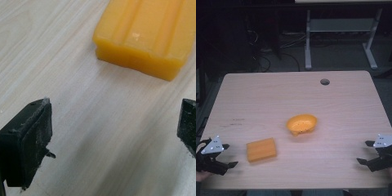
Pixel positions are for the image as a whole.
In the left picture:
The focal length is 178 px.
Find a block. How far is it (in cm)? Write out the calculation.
Position in the image: (149, 34)
Endpoints: (101, 17), (193, 42)
Size in pixels = √((193 − 101)² + (42 − 17)²) = 95 px
Physical size ≈ 6.9 cm
Depth = focal length × physical size ÷ size in pixels = 178 × 6.9 ÷ 95 = 12.9 cm
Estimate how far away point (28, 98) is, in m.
0.152
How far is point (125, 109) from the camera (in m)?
0.142
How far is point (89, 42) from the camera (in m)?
0.167
